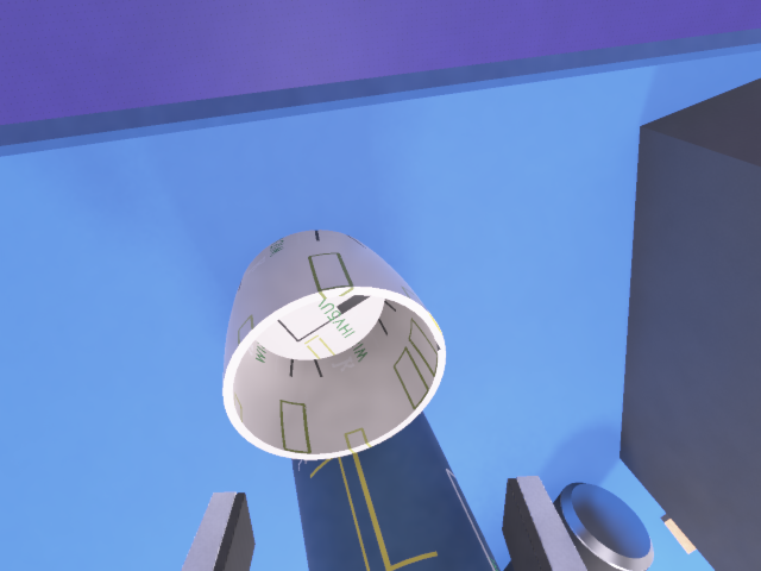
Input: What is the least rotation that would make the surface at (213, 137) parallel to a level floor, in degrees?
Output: 0 deg
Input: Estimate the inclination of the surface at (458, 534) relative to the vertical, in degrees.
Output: 1 deg
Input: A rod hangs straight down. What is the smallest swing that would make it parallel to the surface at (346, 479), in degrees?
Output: 0 deg
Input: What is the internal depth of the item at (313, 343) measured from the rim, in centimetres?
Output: 3.8 centimeters
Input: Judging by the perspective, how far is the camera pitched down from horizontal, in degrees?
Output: 54 deg
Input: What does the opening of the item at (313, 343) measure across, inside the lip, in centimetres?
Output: 5.6 centimeters
